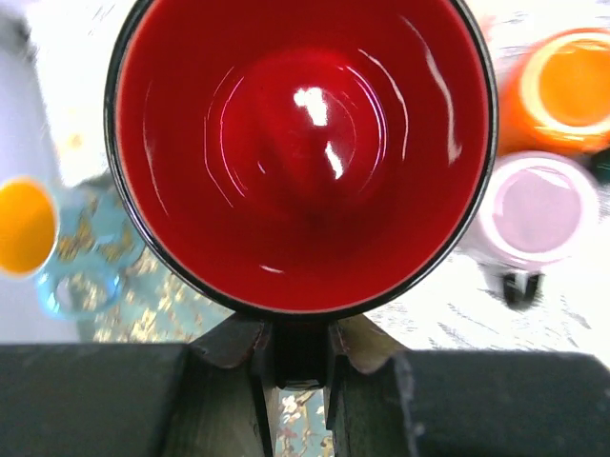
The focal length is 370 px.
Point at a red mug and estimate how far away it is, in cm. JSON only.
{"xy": [301, 147], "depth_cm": 12.7}
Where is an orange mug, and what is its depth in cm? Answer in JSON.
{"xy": [556, 94], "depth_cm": 25.4}
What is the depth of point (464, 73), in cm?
9.1
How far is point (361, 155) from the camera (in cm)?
12.6
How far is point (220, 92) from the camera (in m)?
0.118
